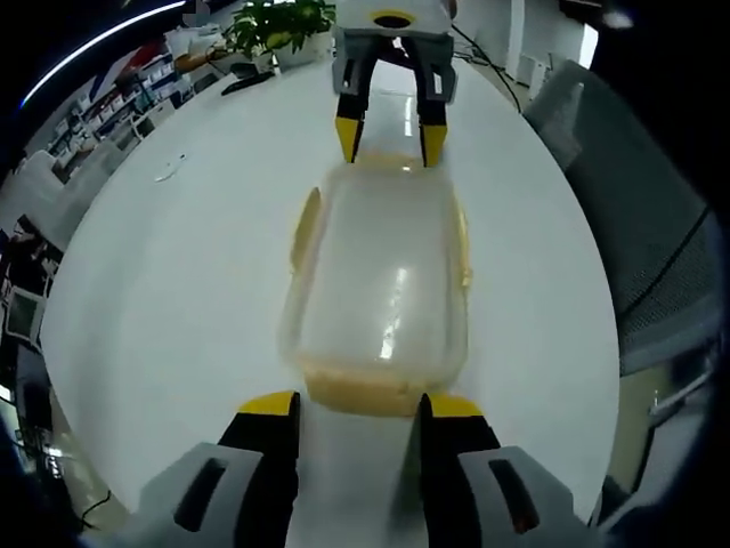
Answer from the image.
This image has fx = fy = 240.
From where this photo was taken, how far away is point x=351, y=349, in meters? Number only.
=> 0.136
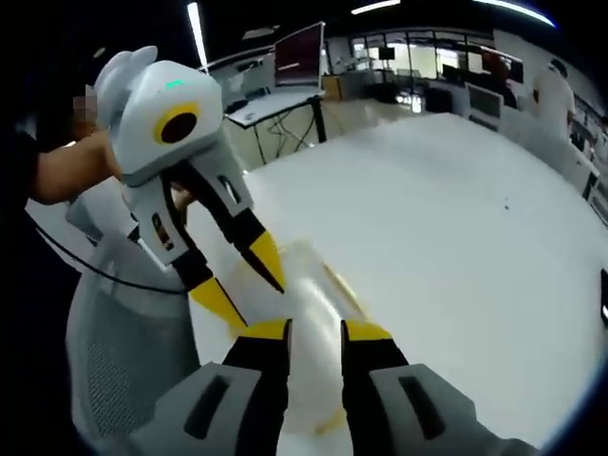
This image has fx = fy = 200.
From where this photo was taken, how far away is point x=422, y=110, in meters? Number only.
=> 3.064
